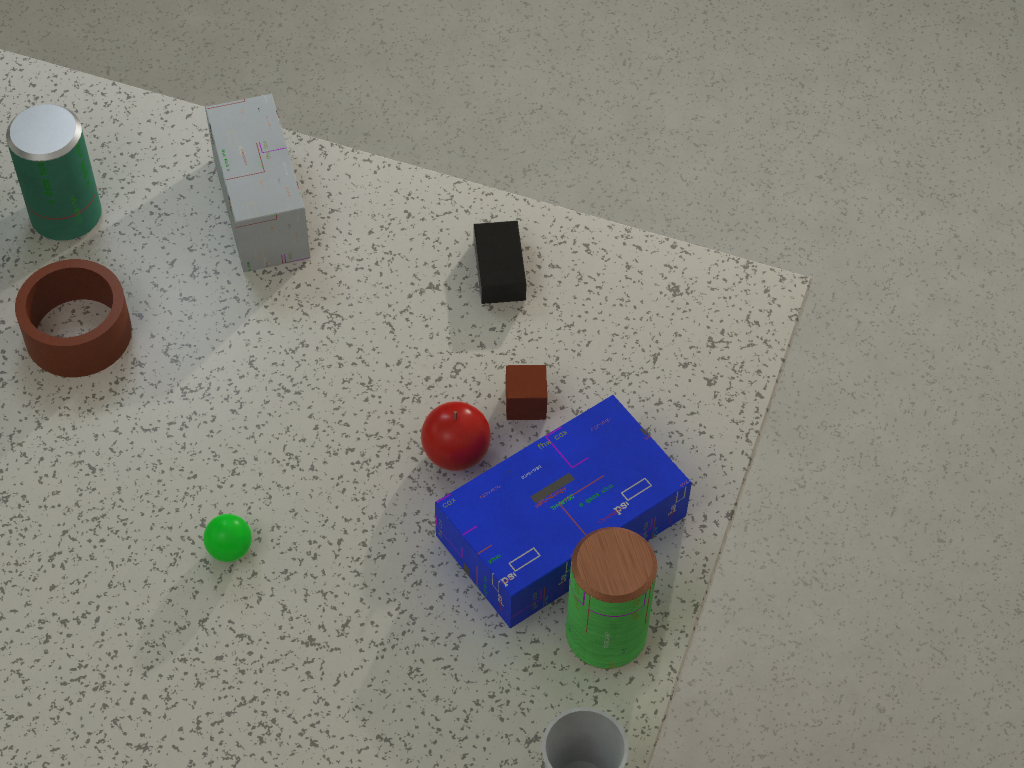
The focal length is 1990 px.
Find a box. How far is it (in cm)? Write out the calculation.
Pixel: (258, 183)
Edge pixels: (237, 100), (280, 264)
Span in pixels = sqrt((280 - 237)**2 + (264 - 100)**2) = 170 px
Real span ~ 15.8 cm
Distance = focal length * real span / span in pixels = 1990 * 15.8 / 170 = 185.0 cm
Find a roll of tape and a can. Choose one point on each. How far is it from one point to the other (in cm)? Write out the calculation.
Roll of tape: pixel (64, 289), depth ~ 178.8 cm
Can: pixel (610, 597), depth ~ 150.8 cm
Difference across the image ~ 53.6 cm
Depth difference = 178.8 - 150.8 = 28.0 cm
Total distance = sqrt(difference across the image**2 + depth difference**2) = sqrt(53.6**2 + 28.0**2) = 60.5 cm
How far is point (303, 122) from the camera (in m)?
2.917
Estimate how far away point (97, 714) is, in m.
1.579
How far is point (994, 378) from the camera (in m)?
2.681
